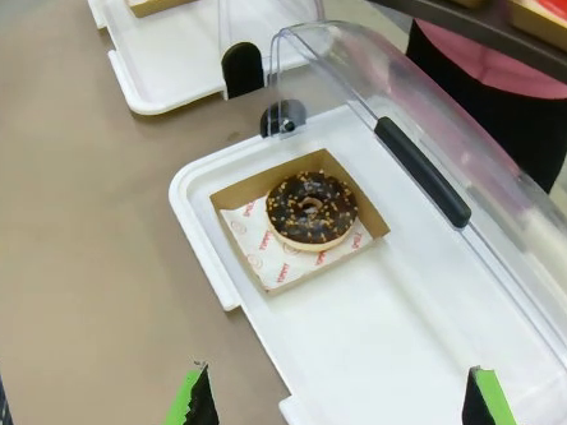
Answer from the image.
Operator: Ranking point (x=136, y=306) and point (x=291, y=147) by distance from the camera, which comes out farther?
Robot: Point (x=291, y=147)
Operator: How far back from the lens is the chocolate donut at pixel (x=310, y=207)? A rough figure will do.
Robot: 48 centimeters
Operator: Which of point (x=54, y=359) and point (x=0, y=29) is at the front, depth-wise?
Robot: Point (x=54, y=359)
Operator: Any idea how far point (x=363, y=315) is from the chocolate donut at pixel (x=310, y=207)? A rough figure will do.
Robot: 12 centimeters
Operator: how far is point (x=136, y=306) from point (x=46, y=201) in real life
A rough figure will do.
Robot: 20 centimeters
